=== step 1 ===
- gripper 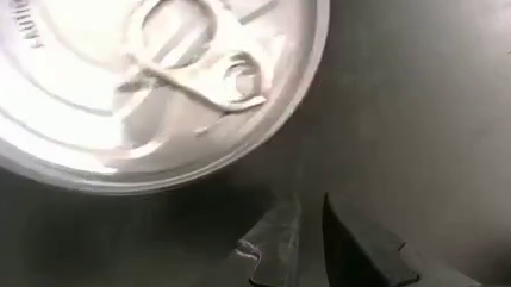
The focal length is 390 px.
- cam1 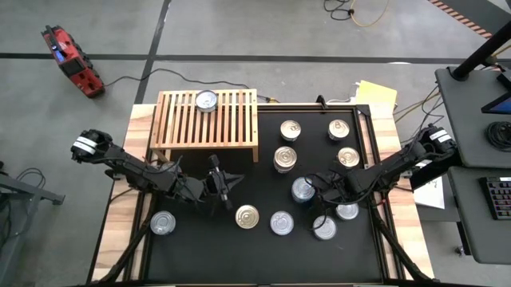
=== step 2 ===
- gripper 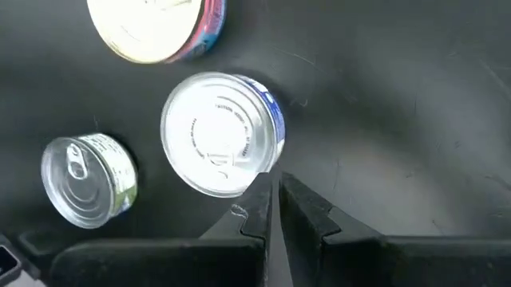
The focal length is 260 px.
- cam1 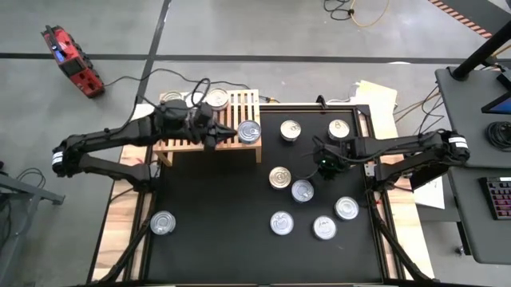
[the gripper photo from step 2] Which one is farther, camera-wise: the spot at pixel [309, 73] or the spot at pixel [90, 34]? spot at pixel [90, 34]
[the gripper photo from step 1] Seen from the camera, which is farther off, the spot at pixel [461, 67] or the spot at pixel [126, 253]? spot at pixel [461, 67]
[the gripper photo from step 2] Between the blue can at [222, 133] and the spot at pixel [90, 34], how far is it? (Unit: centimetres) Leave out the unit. 16.5
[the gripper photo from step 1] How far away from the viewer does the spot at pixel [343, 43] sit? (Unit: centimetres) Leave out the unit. 16.6
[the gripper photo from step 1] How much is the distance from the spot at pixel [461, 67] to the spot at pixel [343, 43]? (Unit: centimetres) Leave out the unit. 6.0
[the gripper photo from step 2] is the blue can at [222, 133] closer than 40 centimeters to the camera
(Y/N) Y
